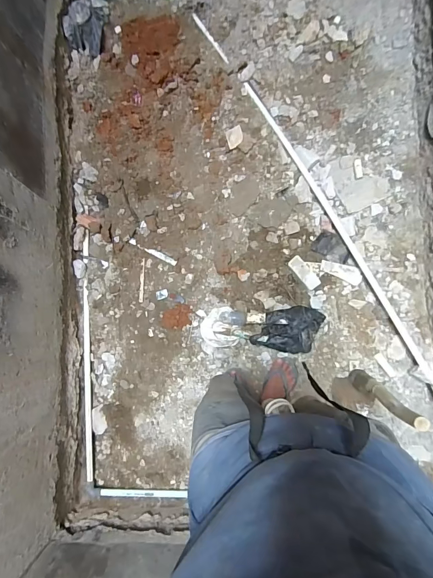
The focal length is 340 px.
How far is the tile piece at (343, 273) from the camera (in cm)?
138.9
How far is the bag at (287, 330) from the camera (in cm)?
135.1
